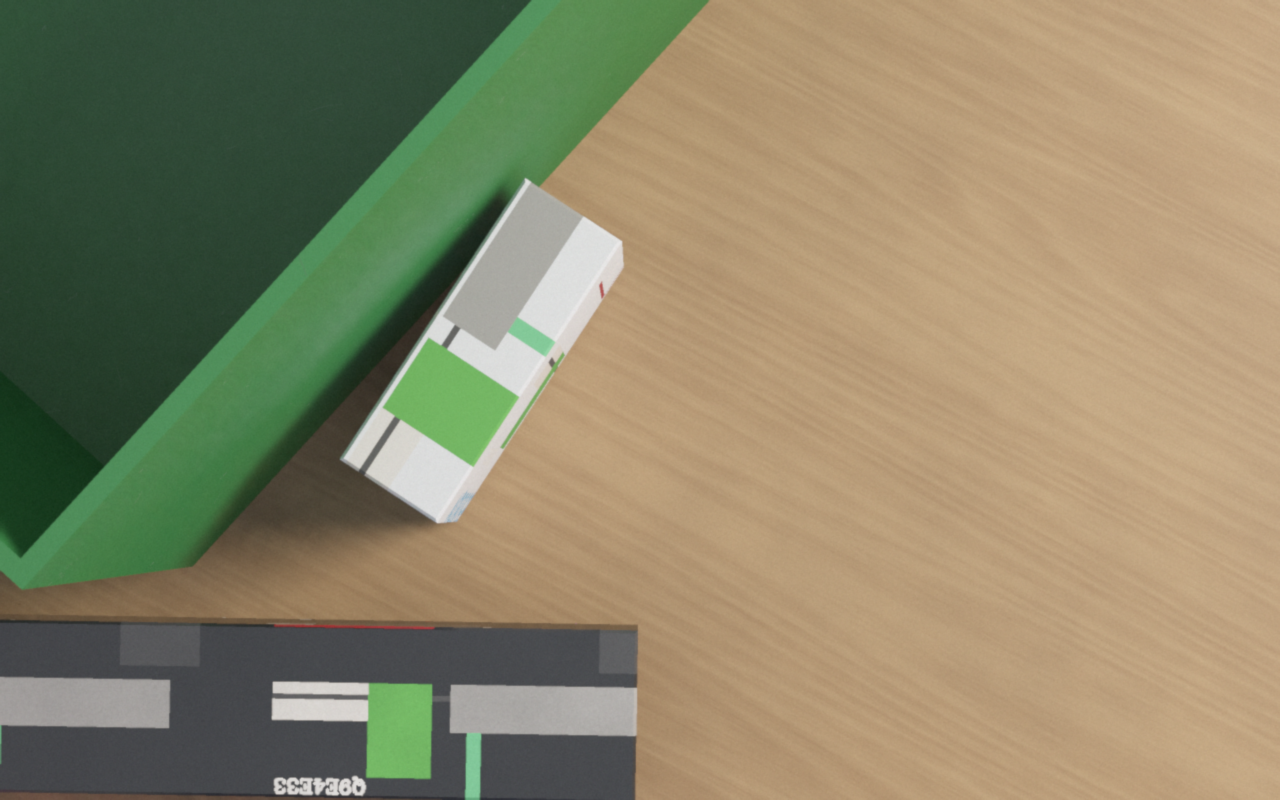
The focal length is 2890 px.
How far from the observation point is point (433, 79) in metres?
0.80

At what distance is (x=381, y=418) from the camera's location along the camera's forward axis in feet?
2.35

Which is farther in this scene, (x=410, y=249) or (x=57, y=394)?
(x=57, y=394)

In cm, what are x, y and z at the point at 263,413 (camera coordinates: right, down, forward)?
(-8.8, 0.3, 67.6)

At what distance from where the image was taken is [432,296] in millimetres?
783

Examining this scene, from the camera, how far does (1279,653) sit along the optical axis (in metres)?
0.79

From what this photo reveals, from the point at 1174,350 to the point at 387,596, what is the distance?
22.7 cm

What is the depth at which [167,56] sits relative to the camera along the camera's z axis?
31.35 inches

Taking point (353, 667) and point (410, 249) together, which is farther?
point (353, 667)

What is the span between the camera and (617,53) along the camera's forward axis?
2.357ft

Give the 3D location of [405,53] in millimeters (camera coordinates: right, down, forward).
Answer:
(-65, -96, 796)

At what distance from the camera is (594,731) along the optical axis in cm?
75.5

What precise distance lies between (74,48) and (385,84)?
3.40 inches

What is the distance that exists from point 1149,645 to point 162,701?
0.27 meters

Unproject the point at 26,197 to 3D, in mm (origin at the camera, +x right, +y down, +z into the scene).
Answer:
(-169, -56, 795)

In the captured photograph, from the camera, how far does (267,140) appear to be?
0.80 m

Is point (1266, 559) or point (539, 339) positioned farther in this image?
point (1266, 559)

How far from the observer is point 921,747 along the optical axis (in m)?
0.79

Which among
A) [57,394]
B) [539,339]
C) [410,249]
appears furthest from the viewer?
[57,394]

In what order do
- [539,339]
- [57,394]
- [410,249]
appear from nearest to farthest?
[410,249] → [539,339] → [57,394]

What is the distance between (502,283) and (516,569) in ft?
0.35

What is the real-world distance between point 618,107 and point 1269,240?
0.602 feet

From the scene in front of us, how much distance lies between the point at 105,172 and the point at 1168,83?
0.29 m
